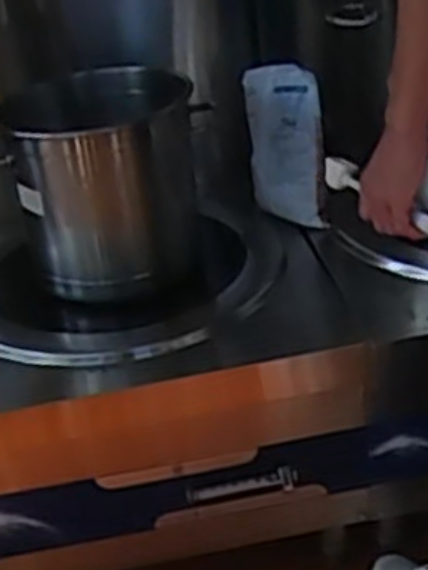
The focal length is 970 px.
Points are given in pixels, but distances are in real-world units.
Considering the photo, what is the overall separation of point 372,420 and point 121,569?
44.4 cm

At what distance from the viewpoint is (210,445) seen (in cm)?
138.1

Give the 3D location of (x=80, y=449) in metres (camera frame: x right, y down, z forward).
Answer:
(-0.187, 0.230, 1.349)

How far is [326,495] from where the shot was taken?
1.474m

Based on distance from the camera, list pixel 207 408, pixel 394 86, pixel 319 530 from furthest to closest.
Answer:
1. pixel 319 530
2. pixel 207 408
3. pixel 394 86

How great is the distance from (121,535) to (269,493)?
0.230 m

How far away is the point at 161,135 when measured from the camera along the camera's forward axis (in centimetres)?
135.5

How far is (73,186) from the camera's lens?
53.08 inches

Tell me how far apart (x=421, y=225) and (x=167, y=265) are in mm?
484

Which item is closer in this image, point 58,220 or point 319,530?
point 58,220

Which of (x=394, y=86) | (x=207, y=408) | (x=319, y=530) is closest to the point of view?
(x=394, y=86)

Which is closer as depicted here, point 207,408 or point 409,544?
point 207,408

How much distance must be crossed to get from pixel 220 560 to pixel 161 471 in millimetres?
202

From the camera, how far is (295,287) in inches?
57.86

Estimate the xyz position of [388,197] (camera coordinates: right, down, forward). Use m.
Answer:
(0.190, -0.096, 1.063)

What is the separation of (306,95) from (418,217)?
536 mm

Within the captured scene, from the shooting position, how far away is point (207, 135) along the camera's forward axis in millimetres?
1525

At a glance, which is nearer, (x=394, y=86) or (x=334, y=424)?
(x=394, y=86)

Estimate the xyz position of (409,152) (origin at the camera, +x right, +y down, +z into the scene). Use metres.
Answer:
(0.202, -0.137, 1.010)

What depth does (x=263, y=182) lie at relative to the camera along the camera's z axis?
165.7 cm

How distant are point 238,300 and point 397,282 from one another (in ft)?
0.778

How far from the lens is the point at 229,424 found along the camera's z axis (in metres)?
1.366

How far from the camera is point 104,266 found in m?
1.420
